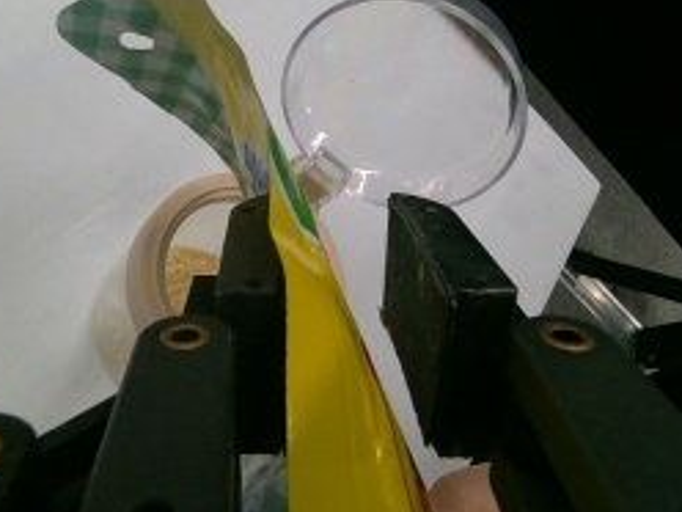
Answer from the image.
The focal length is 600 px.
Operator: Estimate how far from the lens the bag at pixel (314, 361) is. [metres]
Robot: about 0.077 metres
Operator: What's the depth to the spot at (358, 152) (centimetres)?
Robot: about 21.8 centimetres
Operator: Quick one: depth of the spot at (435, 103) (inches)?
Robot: about 7.8 inches
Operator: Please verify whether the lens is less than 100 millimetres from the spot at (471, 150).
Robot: nope
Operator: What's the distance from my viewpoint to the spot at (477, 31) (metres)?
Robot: about 0.174 metres
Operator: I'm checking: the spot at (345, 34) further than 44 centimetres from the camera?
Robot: nope
